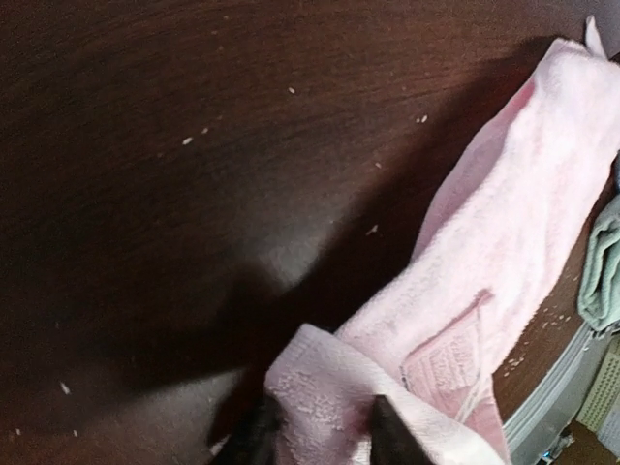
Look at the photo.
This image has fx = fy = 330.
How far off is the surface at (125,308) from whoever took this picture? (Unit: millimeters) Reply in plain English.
The surface at (125,308) is at a depth of 84 mm.
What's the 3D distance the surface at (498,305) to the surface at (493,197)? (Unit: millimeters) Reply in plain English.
Taking depth into account, the surface at (498,305) and the surface at (493,197) are 64 mm apart.
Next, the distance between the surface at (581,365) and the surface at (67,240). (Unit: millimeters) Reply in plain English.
The real-world distance between the surface at (581,365) and the surface at (67,240) is approximately 649 mm.
